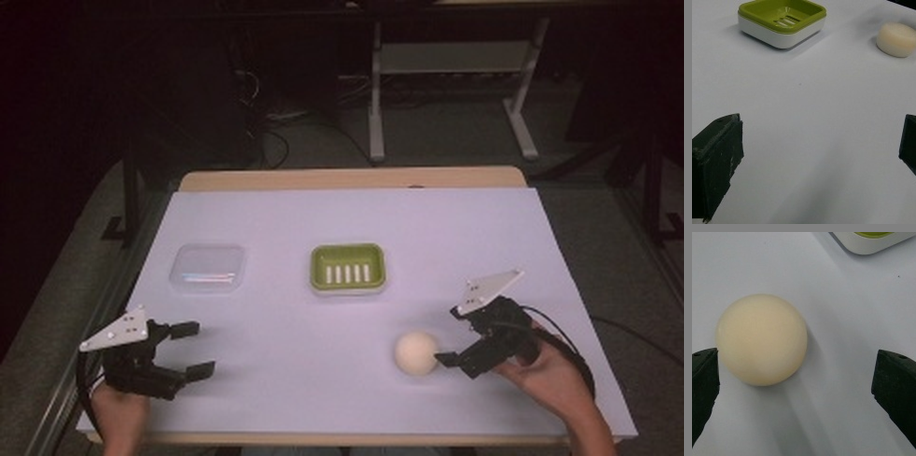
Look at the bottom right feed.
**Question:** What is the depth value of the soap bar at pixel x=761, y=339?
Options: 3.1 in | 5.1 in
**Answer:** 5.1 in

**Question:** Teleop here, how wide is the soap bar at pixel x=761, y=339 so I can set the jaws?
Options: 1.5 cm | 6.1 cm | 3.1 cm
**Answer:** 6.1 cm

